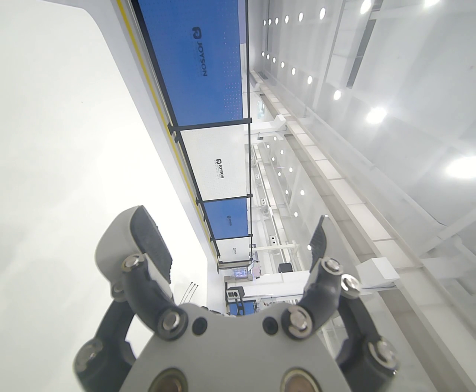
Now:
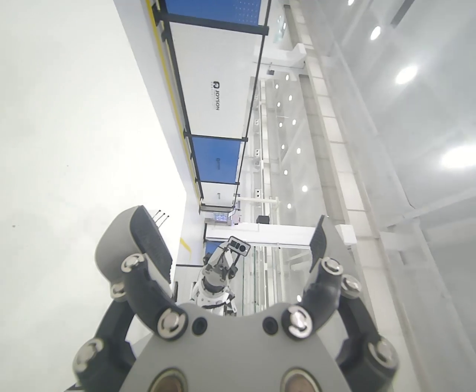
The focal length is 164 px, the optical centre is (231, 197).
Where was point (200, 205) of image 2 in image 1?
[218, 263]
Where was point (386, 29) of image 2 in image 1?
[345, 90]
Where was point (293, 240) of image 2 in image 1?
hidden
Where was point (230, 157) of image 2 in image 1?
[239, 212]
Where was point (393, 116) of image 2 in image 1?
[378, 148]
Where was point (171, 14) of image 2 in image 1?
[181, 126]
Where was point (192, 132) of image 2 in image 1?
[203, 199]
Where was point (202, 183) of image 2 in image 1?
[217, 241]
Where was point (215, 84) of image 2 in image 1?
[217, 160]
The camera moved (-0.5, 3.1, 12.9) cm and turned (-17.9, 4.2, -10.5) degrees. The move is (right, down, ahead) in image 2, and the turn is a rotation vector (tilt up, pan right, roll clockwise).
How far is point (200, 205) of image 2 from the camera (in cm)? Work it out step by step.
Same point in image 1: (218, 263)
Lens distortion: small
With the camera's turn undone = (218, 263) rotated by (17.9, -4.2, 10.5) degrees = (200, 205)
Parallax in x = 200 - 200 = 0 px, too small to triangulate
Depth ≈ 353.5 cm
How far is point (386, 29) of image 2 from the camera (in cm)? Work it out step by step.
Same point in image 1: (345, 90)
Lens distortion: small
With the camera's turn undone = (345, 90) rotated by (17.9, -4.2, 10.5) degrees = (383, 37)
Parallax in y = 37 - 29 = 8 px, too small to triangulate
Depth ≈ 285.7 cm
